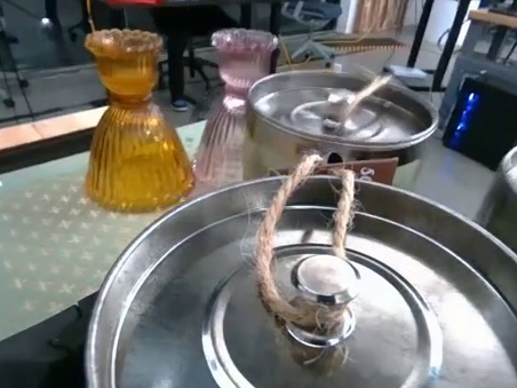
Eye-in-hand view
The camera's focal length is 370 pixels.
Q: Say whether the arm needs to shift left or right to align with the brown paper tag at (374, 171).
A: right
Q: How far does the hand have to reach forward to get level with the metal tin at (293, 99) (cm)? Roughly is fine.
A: 7 cm
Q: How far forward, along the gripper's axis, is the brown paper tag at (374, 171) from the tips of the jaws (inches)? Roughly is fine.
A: 1 in
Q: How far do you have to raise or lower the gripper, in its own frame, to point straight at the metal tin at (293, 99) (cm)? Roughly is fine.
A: up: 4 cm
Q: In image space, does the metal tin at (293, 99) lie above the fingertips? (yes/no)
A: yes
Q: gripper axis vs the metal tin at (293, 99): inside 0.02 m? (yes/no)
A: no
